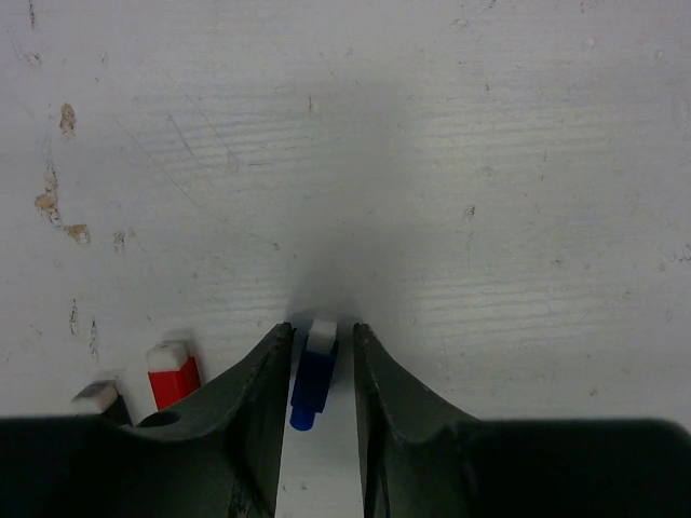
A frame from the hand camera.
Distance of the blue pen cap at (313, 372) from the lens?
0.142 m

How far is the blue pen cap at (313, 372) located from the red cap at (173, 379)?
0.050 m

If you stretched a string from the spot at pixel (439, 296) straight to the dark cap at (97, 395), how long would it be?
0.129 m

